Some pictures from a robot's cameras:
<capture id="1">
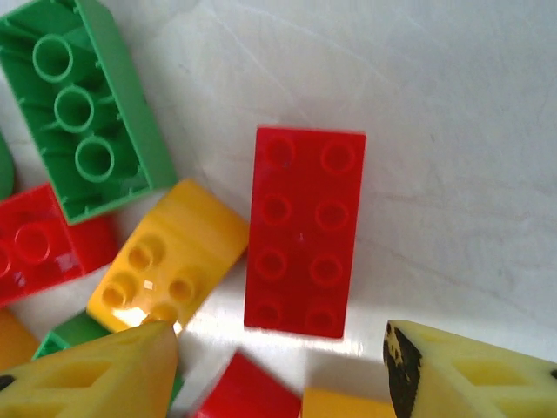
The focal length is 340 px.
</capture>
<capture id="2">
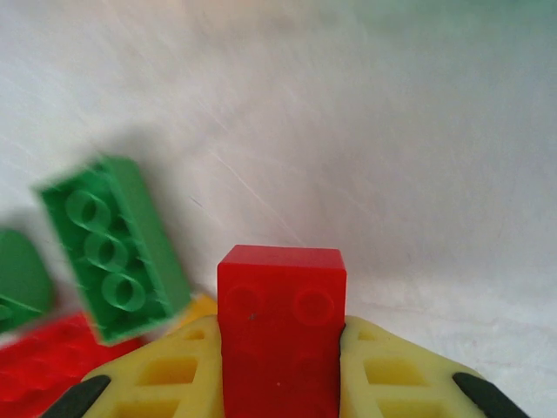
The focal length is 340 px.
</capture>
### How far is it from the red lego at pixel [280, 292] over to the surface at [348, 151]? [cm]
7.0 cm

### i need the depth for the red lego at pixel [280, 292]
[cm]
7.9 cm

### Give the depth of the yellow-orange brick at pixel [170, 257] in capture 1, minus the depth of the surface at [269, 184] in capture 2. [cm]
-2.8 cm

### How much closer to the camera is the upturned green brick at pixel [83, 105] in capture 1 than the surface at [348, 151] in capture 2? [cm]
2.4 cm

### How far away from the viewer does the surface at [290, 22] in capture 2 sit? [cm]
12.8 cm

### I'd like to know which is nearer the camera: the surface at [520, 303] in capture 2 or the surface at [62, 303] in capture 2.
the surface at [520, 303] in capture 2

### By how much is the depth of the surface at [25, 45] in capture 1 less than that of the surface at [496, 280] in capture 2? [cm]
2.1 cm

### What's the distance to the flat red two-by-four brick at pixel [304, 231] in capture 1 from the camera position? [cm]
10.0 cm

